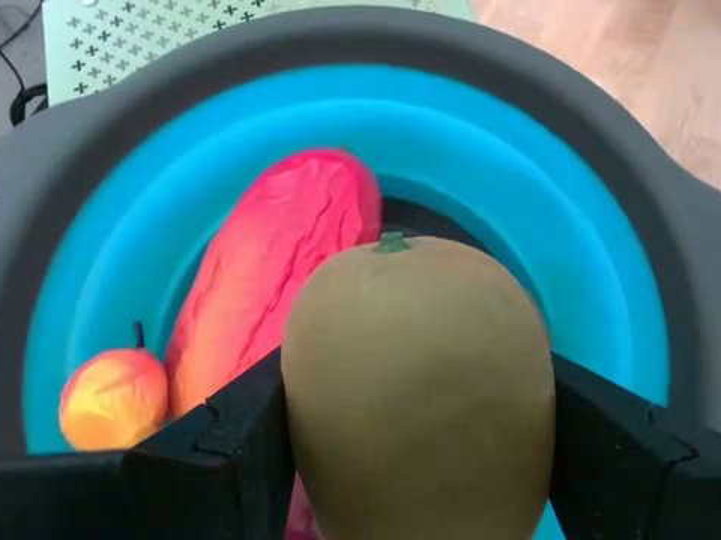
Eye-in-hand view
Does the brown-green oval fruit at (418,374) fall at a range of less than 40 millimetres from the camera? Return a boolean.
Answer: False
Is the small orange ball at (113,398) out past 200 millimetres from the camera? Return a boolean.
Answer: False
Given the point at (218,192) and the point at (418,461), return the one farther from the camera.
Answer: the point at (218,192)
Find out if the point at (446,158) is farther than 400 millimetres from the camera
Return a boolean.
Answer: False
closer one? the point at (568,39) / the point at (349,108)
Answer: That's the point at (349,108).
Taking the point at (693,264) as the closer one, how much farther is the point at (527,254) in millimeters?
Answer: 54 millimetres farther.
Measure the point at (446,158) to the brown-green oval fruit at (418,374), straight line. Use millimeters.
Answer: Around 123 millimetres, point to point.
How far off is the small orange ball at (113,398) from the point at (693,264) in millimeters?
Answer: Close to 156 millimetres.
